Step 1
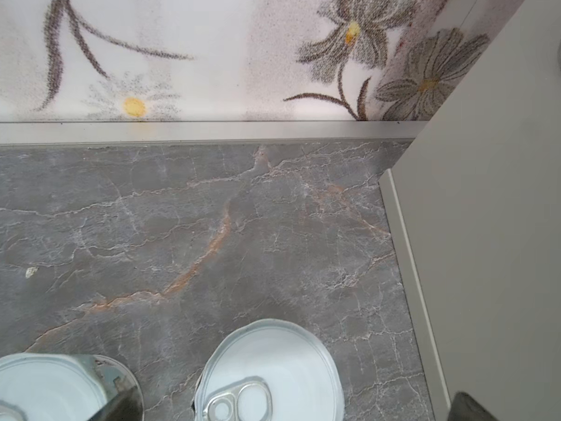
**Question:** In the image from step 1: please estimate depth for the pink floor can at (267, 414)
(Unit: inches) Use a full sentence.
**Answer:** Looking through the camera, the pink floor can at (267, 414) is about 5.8 inches away.

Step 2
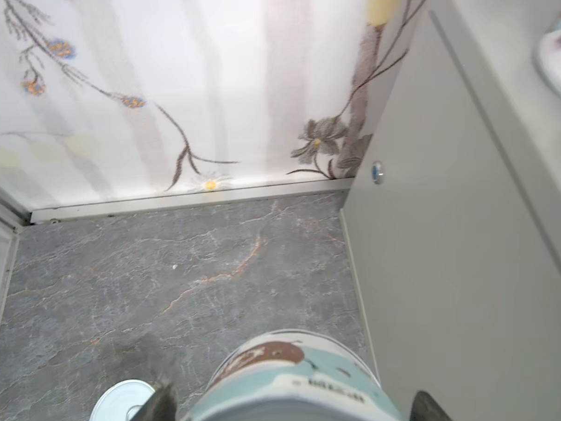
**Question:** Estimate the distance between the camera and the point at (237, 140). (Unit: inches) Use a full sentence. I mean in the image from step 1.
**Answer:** Measured from the camera, the point at (237, 140) is 11.4 inches away.

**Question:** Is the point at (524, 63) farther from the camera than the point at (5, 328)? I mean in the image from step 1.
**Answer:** no

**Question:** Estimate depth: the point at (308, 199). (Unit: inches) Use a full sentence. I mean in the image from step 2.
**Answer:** The distance from the camera to the point at (308, 199) is 21.7 inches.

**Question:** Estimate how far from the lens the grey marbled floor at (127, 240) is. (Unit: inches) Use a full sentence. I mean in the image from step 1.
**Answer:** Seen from the camera, the grey marbled floor at (127, 240) lies at a depth of 9.2 inches.

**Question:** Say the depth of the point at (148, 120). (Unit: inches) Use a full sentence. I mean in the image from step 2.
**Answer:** The point at (148, 120) lies at roughly 17.1 inches from the camera.

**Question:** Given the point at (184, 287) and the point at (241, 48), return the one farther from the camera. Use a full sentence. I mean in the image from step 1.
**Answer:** Of the point at (184, 287) and the point at (241, 48), the one with the larger depth is the point at (241, 48).

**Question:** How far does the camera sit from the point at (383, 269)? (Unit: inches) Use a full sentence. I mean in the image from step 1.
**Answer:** By my estimate, the point at (383, 269) is 10.0 inches from the camera.

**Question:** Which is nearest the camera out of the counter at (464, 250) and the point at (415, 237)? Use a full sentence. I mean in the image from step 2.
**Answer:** Between the counter at (464, 250) and the point at (415, 237), the one that comes first in depth is the counter at (464, 250).

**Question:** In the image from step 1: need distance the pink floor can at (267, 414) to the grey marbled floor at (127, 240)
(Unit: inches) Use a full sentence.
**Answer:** From the pink floor can at (267, 414) to the grey marbled floor at (127, 240) it is 6.1 inches.

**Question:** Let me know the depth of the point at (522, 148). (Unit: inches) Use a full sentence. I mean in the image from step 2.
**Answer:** The distance between the lens and the point at (522, 148) is 6.7 inches.

